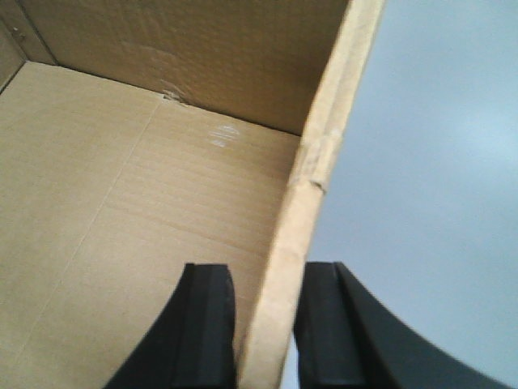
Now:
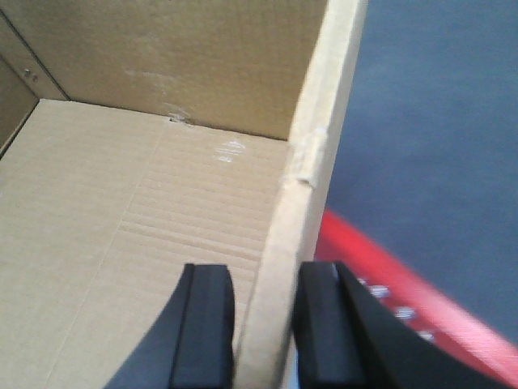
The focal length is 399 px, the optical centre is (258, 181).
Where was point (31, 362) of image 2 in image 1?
[2, 349]
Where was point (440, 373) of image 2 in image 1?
on the gripper
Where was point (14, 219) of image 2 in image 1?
out of view
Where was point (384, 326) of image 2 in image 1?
on the gripper
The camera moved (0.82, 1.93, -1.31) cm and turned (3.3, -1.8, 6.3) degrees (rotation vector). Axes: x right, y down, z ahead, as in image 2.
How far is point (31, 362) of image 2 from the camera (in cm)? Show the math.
Match in image 1: (2, 349)
Lens distortion: small
Corrected for the turn = (2, 349) rotated by (-3.3, 1.8, -6.3) degrees = (34, 400)
Shift in y = 400 − 362 = 38 px
Pixels from centre = 400 − 181 = 219 px
Depth = (focal length × move down − pixels from centre × move ahead) / shift = (399 × 1.93 − 219 × (-1.31)) / 38 = (770.07 − (-286.89)) / 38 = 1056.96 / 38 = 27.8 cm
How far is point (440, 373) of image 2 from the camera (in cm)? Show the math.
Match in image 1: it moves with the camera, so can't triangulate
Depth ≈ 6.3 cm
